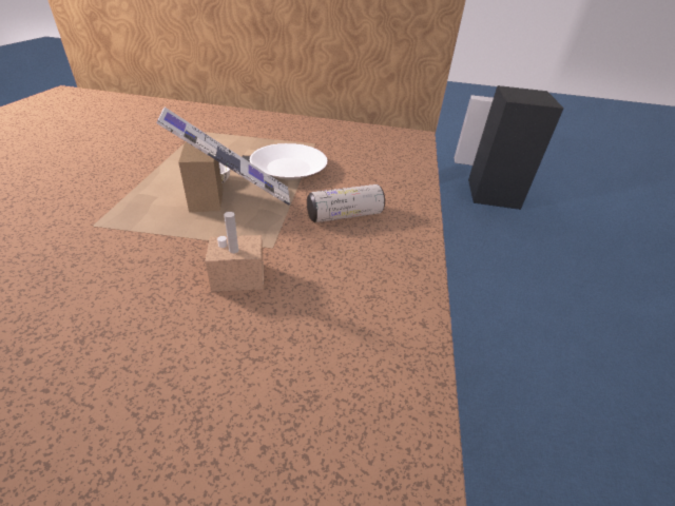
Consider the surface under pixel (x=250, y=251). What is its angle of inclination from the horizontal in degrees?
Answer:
0
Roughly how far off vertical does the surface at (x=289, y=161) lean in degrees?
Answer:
88
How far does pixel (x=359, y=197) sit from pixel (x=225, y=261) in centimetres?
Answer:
27.0
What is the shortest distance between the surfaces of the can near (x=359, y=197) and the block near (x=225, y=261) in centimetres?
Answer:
12.6
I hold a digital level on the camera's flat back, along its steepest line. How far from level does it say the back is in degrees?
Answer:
52
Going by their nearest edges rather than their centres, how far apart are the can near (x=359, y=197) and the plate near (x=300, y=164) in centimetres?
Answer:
9.5
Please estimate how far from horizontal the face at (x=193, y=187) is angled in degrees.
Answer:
90
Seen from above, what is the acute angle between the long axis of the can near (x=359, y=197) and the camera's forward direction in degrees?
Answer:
67
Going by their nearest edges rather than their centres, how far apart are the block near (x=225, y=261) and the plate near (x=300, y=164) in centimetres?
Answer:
24.1
